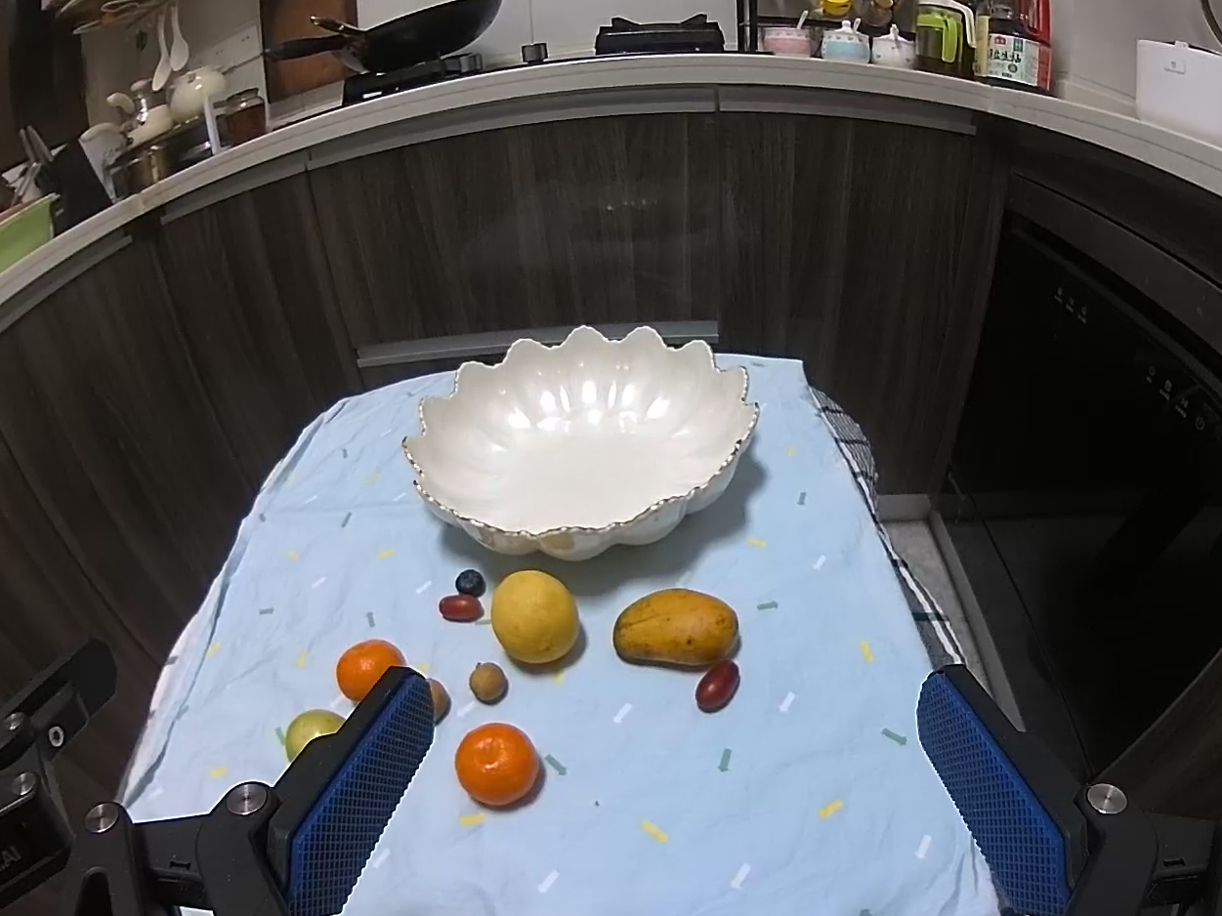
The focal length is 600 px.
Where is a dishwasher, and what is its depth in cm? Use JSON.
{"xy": [1155, 448], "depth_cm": 44.5}
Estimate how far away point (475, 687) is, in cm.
33.7
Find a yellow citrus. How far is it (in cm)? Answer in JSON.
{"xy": [536, 615], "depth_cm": 34.0}
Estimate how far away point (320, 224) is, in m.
0.717
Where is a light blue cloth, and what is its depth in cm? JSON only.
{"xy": [666, 877], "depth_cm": 25.7}
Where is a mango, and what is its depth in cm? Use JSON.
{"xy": [676, 625], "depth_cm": 34.8}
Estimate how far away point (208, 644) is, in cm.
35.9
